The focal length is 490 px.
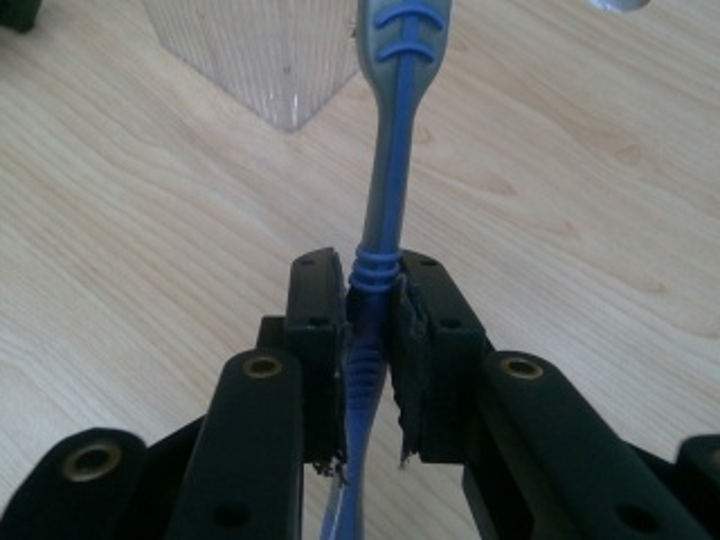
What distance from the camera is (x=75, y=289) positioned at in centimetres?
21.6

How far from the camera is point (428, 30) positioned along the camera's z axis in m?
0.089

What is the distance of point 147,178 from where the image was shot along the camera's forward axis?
237 millimetres

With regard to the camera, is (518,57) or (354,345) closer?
(354,345)

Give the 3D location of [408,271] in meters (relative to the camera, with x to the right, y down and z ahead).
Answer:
(0.009, 0.000, 0.097)

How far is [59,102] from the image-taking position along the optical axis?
0.247m

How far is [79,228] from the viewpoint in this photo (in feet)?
0.739

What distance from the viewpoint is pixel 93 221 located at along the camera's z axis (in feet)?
0.745

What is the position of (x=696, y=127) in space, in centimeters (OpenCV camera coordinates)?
(18.0, -7.7, 28.0)

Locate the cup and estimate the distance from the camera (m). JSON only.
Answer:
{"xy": [255, 57], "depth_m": 0.210}

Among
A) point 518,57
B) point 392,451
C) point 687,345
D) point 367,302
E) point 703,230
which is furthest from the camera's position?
point 518,57

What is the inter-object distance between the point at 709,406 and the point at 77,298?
0.947 feet

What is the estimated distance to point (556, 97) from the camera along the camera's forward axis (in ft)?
0.911

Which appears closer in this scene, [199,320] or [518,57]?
[199,320]

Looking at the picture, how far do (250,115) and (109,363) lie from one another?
0.143 m

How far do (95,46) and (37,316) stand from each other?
156 mm

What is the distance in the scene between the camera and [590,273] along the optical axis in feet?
0.805

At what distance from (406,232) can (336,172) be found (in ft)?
0.155
